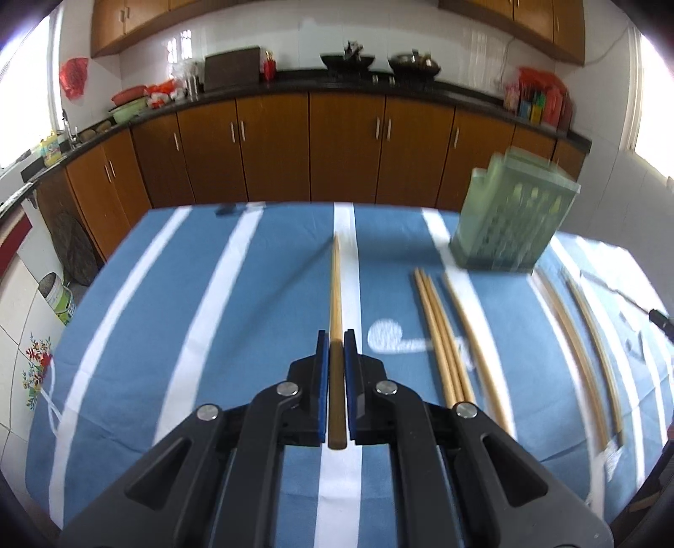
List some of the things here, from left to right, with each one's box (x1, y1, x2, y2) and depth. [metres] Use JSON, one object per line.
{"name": "wooden kitchen cabinet", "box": [132, 114, 195, 208], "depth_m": 1.140}
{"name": "wooden kitchen cabinet", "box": [178, 100, 248, 204], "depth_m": 1.157}
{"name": "wooden kitchen cabinet", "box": [236, 94, 310, 201], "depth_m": 1.179}
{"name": "wooden kitchen cabinet", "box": [310, 93, 386, 204], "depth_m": 1.194}
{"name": "wooden kitchen cabinet", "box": [376, 97, 455, 207], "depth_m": 1.186}
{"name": "wooden kitchen cabinet", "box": [436, 109, 514, 212], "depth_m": 1.162}
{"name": "green plastic basket", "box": [450, 148, 580, 272], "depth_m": 0.222}
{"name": "wooden kitchen cabinet", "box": [512, 126, 556, 160], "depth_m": 1.096}

